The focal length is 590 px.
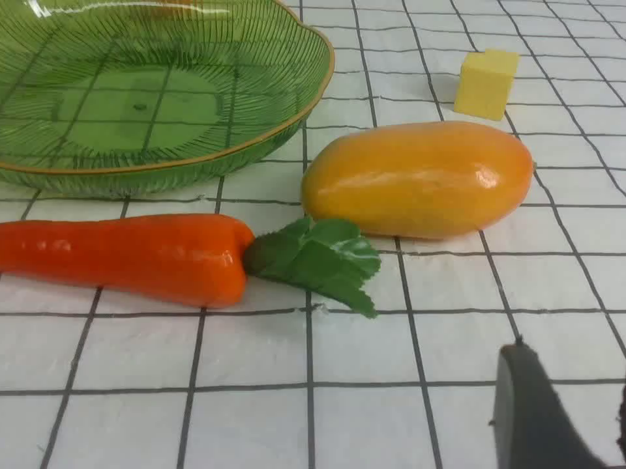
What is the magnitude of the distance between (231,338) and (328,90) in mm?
227

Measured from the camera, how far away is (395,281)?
0.949 ft

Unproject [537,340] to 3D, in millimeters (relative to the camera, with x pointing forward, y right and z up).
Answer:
(263, 102, -48)

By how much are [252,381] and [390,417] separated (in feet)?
0.19

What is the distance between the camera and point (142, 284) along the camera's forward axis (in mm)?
260

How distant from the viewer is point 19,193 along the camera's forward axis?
13.05 inches

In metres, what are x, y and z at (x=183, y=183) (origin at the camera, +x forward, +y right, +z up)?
(0.318, -0.068, 0.027)

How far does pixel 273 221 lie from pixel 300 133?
0.281 ft

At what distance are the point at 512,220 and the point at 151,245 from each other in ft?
0.63

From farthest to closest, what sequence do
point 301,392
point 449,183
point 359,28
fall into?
point 359,28
point 449,183
point 301,392

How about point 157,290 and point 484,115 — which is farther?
point 484,115

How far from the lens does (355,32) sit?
49.8 cm

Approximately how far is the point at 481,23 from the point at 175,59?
0.875 ft

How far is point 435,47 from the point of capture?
481mm

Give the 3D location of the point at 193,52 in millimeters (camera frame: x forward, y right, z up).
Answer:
(446, -87, 134)

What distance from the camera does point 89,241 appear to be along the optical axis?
0.858 feet

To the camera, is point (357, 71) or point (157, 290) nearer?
point (157, 290)

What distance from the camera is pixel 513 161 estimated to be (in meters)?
0.28

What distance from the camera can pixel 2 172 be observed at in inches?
11.72

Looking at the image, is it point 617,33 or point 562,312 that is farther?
point 617,33

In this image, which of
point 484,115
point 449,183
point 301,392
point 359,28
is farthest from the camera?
point 359,28

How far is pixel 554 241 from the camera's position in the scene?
31.3cm

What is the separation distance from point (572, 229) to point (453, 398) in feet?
0.45
